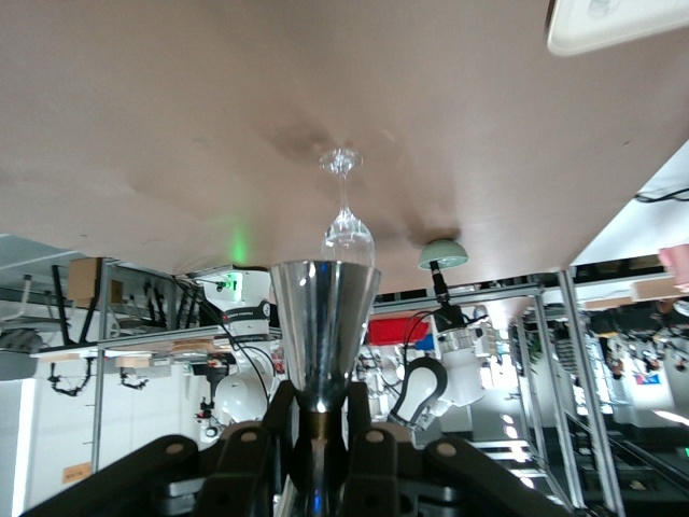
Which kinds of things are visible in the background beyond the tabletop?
White robot arms, metal frames, black cables, a cardboard box and a red object
Depth estimate for pixel (258, 231), please. Answer in a sentence.
The camera is 36.1 inches from pixel (258, 231).
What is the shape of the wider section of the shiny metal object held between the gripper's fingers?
A flared cone
Say the depth of the metal measuring cup at (323, 323). Tell me briefly.
About 5.3 inches from the camera.
What depth does the camera see pixel (523, 238) at? Tell me briefly.
Roughly 46.1 inches.
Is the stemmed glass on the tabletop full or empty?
The stemmed glass appears to be empty.
